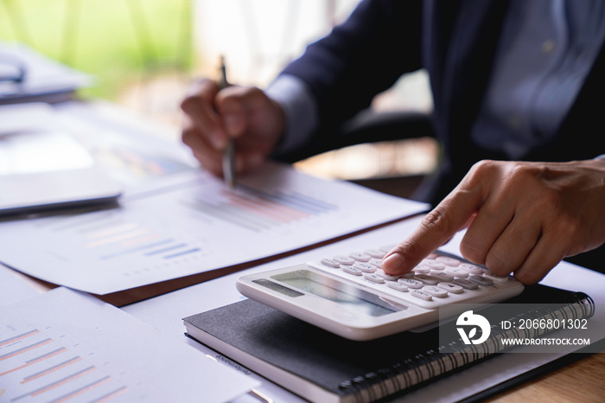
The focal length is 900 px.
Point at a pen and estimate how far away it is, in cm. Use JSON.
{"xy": [229, 144], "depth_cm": 78.9}
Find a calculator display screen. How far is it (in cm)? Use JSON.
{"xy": [337, 292], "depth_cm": 52.1}
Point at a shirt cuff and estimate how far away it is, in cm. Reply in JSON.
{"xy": [294, 111], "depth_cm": 89.2}
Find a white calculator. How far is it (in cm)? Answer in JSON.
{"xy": [377, 292], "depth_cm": 52.1}
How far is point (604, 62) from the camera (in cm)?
75.0
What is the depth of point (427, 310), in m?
0.500
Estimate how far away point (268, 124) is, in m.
0.853
